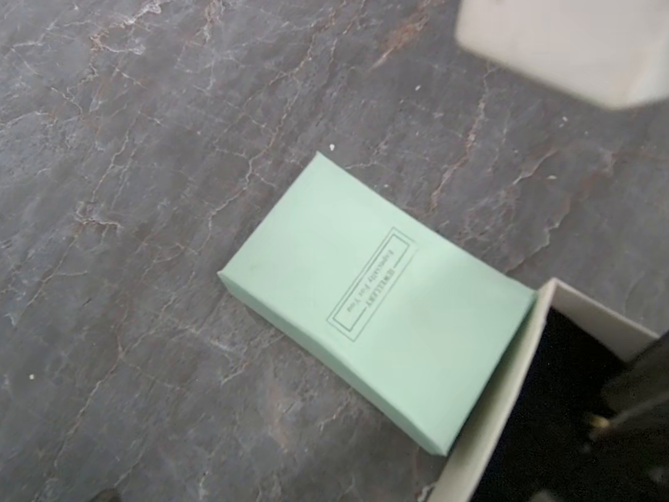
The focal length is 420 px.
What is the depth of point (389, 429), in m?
0.136
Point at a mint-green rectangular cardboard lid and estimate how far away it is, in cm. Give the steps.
Position in the image: (396, 306)
Opposite edges: (258, 227), (489, 376)
Span in the image = √((489 - 258)² + (376 - 227)²) = 275 px
True span ≈ 7.8 cm
Depth = focal length × true span / span in the image = 420 × 7.8 / 275 = 11.9 cm
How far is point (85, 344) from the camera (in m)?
0.150
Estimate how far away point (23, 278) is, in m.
0.160
